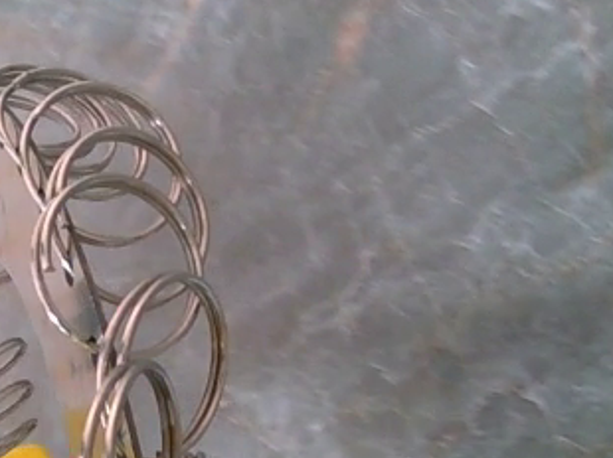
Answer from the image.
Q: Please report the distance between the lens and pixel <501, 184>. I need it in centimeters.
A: 21.3 centimeters
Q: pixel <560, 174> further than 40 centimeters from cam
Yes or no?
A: No
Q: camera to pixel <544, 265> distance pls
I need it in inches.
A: 7.9 inches
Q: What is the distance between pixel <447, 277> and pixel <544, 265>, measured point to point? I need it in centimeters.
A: 3.1 centimeters
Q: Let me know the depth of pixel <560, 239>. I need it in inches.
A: 7.8 inches
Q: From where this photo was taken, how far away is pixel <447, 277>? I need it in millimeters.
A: 225 millimeters
